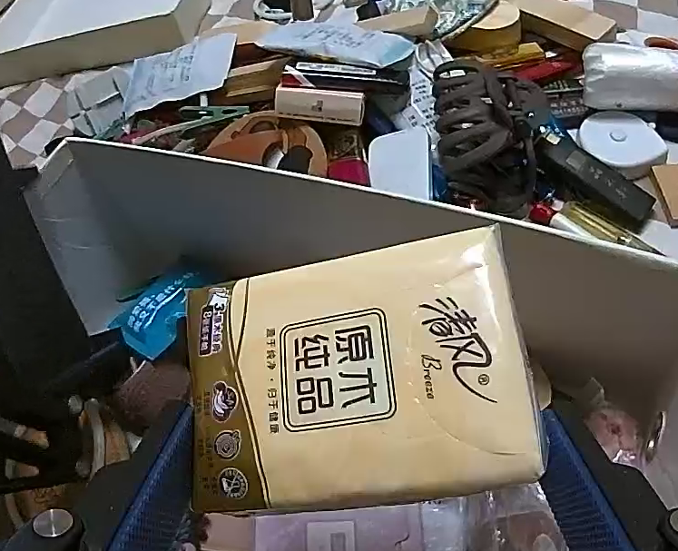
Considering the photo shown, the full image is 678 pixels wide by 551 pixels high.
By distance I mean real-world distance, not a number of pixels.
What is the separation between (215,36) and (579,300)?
0.366m

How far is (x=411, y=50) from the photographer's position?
1.179 feet

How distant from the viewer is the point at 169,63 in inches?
16.45

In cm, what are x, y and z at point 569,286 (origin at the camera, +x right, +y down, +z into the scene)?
(8.0, 0.4, 18.3)

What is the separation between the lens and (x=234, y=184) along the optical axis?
0.231m

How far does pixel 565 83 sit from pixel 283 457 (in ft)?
1.144

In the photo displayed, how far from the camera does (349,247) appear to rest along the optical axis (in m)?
0.228

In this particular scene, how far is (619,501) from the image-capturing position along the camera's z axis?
0.074 metres

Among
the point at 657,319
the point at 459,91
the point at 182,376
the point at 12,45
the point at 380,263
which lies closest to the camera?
the point at 380,263

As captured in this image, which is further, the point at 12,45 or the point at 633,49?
the point at 12,45

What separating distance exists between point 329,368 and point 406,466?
0.024m

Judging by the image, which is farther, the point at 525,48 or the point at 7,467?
the point at 525,48

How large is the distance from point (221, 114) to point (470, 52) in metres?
0.191

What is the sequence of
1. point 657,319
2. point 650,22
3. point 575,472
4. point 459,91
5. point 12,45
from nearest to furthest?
point 575,472
point 657,319
point 459,91
point 650,22
point 12,45

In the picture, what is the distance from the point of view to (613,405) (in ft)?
0.672

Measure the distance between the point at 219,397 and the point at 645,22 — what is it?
450mm

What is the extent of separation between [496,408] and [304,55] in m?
0.314

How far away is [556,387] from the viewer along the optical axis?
0.753 ft

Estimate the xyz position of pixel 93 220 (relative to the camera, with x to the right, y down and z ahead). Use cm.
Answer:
(-14.3, -3.1, 30.3)

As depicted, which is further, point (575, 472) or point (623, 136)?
point (623, 136)

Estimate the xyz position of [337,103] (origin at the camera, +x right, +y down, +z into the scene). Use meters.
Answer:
(-0.002, -0.107, 0.336)

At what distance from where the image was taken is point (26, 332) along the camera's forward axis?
12.5 cm

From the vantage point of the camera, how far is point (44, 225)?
0.894ft
